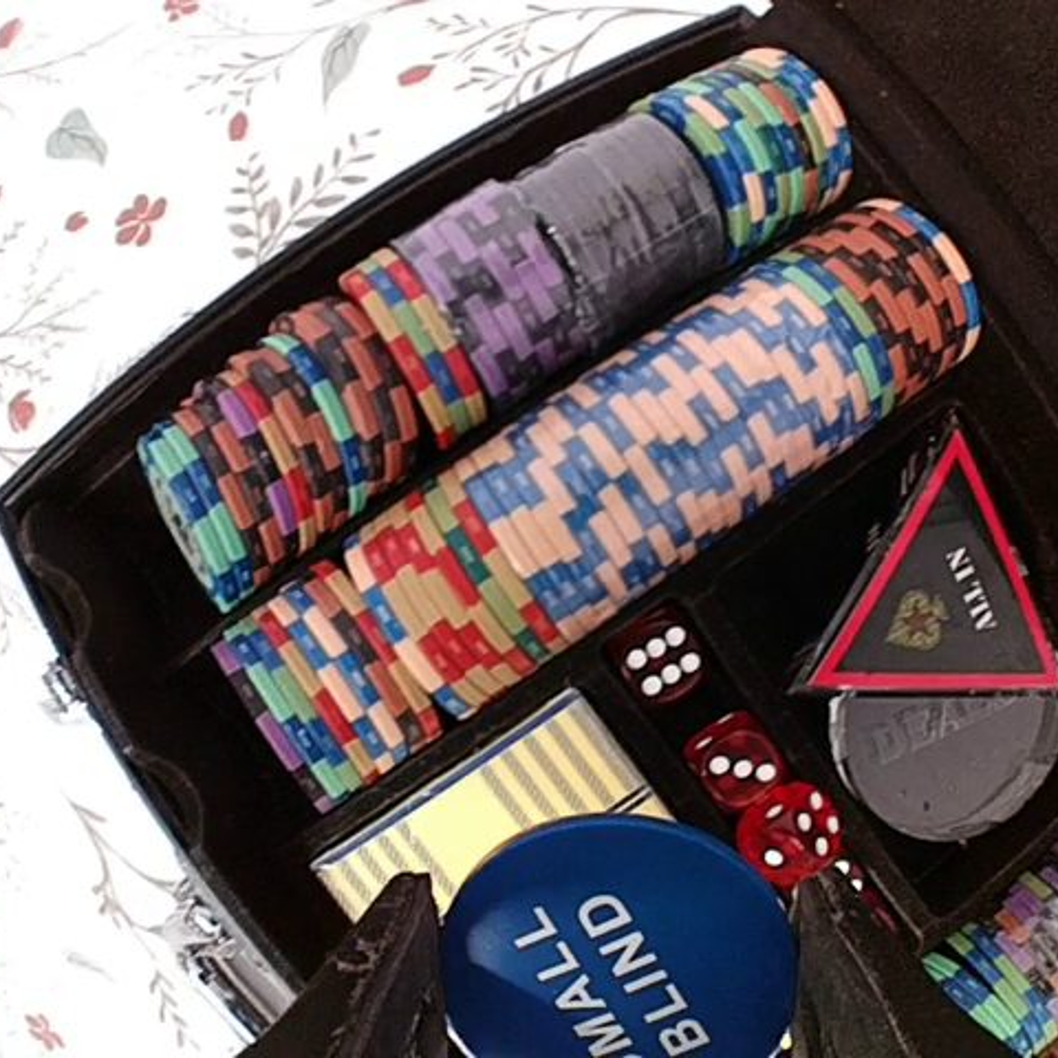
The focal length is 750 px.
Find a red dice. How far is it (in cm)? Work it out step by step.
Pixel: (730, 754)
Endpoints: (704, 783), (767, 738)
Apparent size = sqrt((767 - 704)**2 + (783 - 738)**2) = 77 px
Real size ~ 1.5 cm
Distance = focal length * real size / apparent size = 750 * 1.5 / 77 = 14.6 cm
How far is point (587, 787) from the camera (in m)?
0.134
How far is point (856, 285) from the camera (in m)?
0.125
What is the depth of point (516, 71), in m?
0.172
